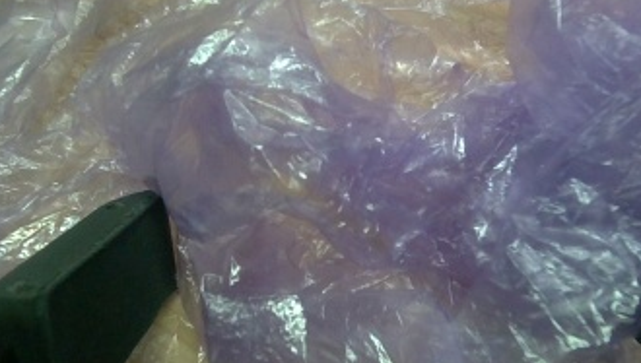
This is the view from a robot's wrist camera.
Can you tell me whether the bag @ (397,210) or point (74,255) is closer to the camera?
point (74,255)
Need to know the nearer one: point (511,327) or point (109,16).
point (511,327)
Tell me the distance from the viewpoint to point (191,315).
8.6 cm
What's the depth of point (451,243) in this frame?
8.2 cm
So how far is point (498,348) from the bag @ (397,210)?
3.2 cm
depth of point (498,348)
7.3 cm
Let me know the depth of point (484,330).
7.5 cm
